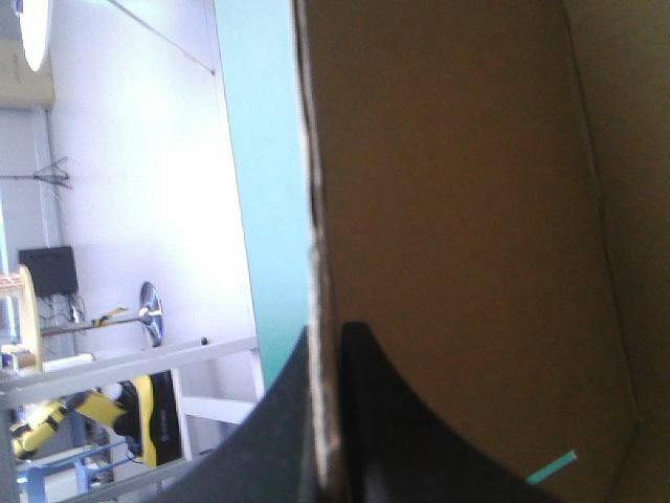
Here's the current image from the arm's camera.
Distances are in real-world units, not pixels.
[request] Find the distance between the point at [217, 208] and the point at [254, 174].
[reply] roughly 184.6 centimeters
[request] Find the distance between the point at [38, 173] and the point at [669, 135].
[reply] roughly 535.3 centimeters
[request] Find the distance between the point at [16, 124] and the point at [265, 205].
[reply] roughly 507.1 centimeters
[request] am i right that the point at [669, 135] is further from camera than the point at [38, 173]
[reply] no
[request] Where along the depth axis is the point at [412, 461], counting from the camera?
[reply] roughly 6.6 centimeters
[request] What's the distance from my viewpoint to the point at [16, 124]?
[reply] roughly 470.1 centimeters
